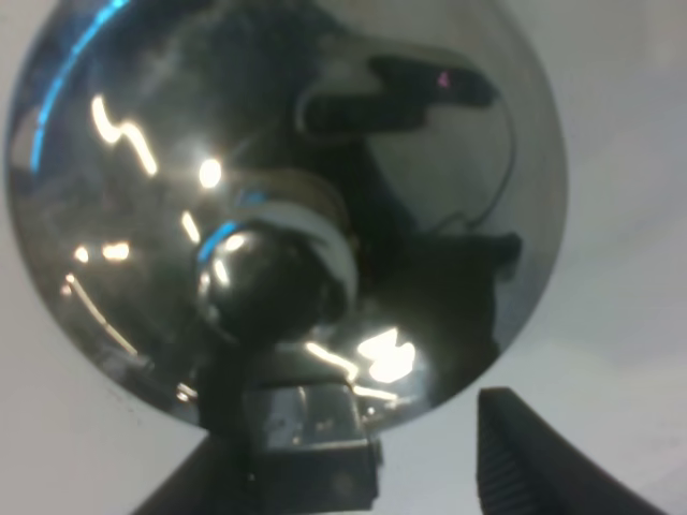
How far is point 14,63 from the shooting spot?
16.8 cm

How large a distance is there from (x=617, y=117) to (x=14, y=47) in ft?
0.523

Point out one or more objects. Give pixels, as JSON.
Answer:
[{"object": "handle", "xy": [312, 456]}]

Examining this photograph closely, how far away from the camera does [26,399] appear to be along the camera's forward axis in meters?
0.211

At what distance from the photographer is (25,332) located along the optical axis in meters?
0.201

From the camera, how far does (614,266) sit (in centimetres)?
19.6

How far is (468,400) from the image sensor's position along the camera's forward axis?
0.214 m

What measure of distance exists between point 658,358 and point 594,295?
32 mm

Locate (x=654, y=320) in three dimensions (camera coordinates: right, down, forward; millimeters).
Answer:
(95, 19, 203)

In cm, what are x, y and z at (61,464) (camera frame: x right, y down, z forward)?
(-9.5, 6.9, 22.1)

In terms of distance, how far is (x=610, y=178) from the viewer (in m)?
0.186

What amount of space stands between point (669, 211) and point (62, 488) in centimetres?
21.4

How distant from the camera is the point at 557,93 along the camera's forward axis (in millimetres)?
178

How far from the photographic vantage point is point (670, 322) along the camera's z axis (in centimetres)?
20.4

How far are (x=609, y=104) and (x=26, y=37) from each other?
153 mm
